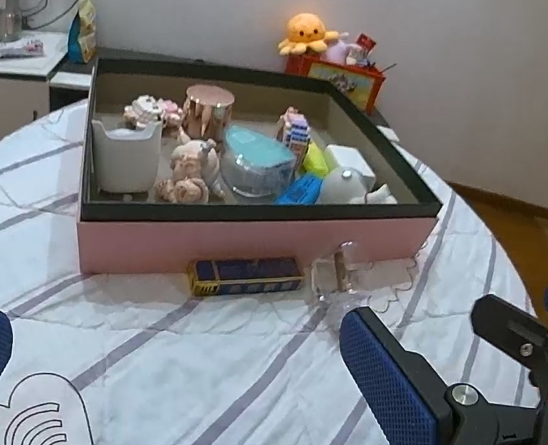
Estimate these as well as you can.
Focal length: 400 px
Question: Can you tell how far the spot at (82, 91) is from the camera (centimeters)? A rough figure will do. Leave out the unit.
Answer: 106

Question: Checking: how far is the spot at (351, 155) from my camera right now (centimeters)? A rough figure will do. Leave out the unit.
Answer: 40

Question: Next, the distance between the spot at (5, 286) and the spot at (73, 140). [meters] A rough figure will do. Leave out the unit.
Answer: 0.18

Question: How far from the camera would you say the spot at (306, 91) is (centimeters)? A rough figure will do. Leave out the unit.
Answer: 46

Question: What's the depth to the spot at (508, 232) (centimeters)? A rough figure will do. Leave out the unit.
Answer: 201

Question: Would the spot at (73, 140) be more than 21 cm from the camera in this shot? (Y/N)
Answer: Y

